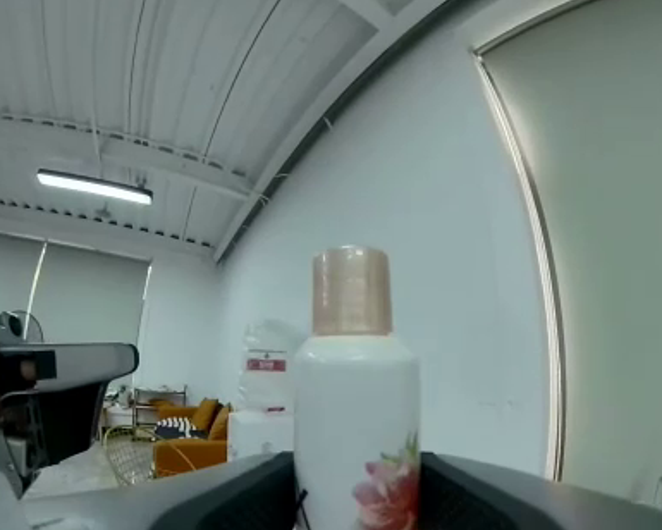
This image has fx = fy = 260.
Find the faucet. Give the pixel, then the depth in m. not found
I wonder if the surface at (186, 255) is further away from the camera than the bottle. yes
